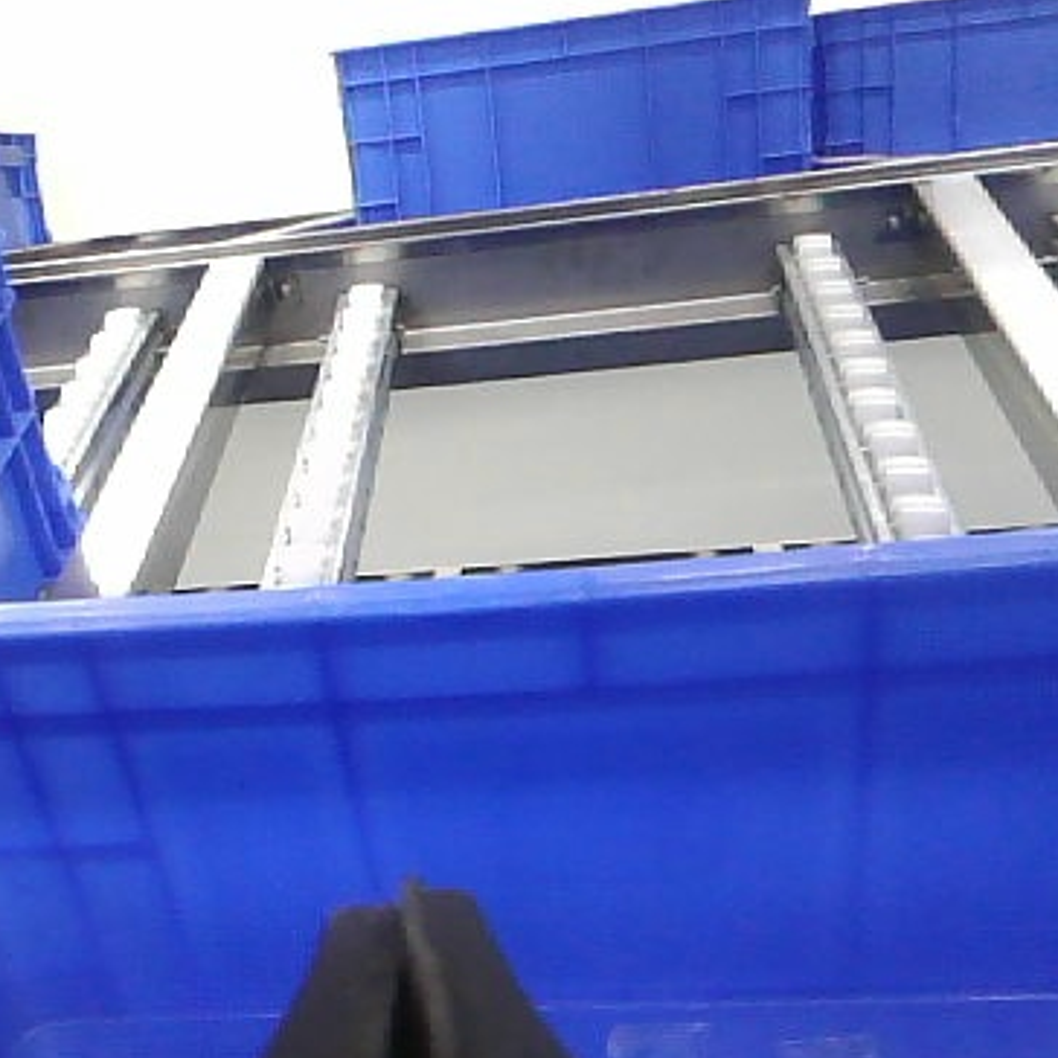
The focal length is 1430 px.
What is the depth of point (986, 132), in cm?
162.1
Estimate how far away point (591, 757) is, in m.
0.39
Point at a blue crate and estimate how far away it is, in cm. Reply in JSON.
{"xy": [664, 97], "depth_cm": 133.9}
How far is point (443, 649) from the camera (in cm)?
37.5
